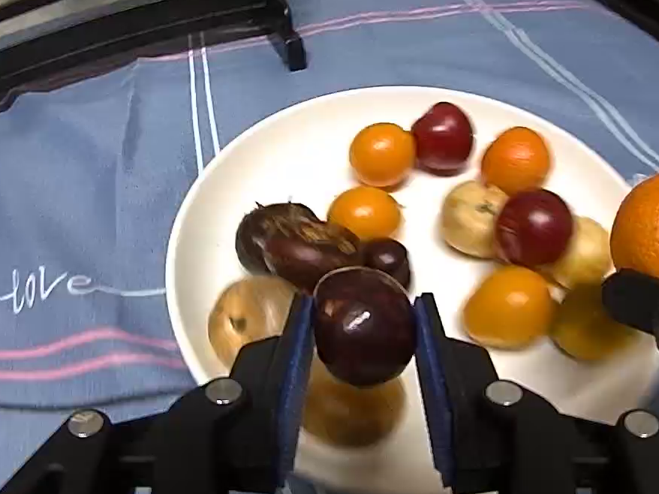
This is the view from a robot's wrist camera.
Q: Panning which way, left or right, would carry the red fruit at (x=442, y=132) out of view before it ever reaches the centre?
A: Left.
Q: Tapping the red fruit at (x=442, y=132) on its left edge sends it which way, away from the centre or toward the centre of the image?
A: Away from the centre.
